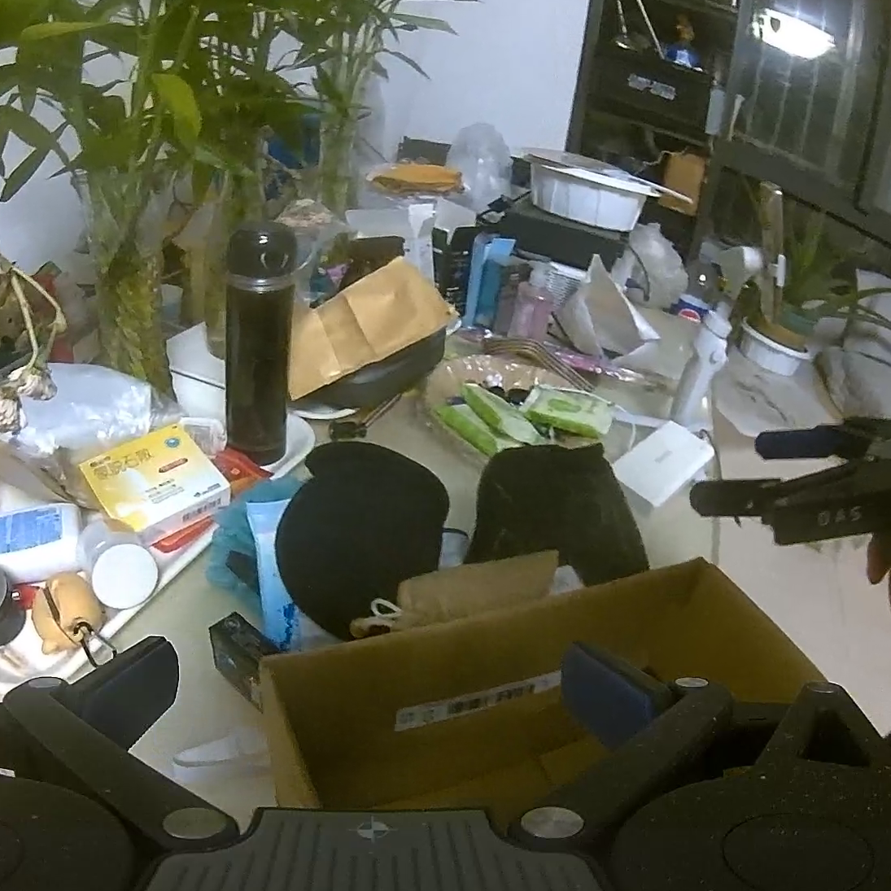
the tall black bottle breadth:
2.3 inches
proximity winner the brown cardboard box at [334, 702] vs the tall black bottle:
the brown cardboard box
Euclidean the tall black bottle at [261, 251]–the brown cardboard box at [334, 702]:
15.2 inches
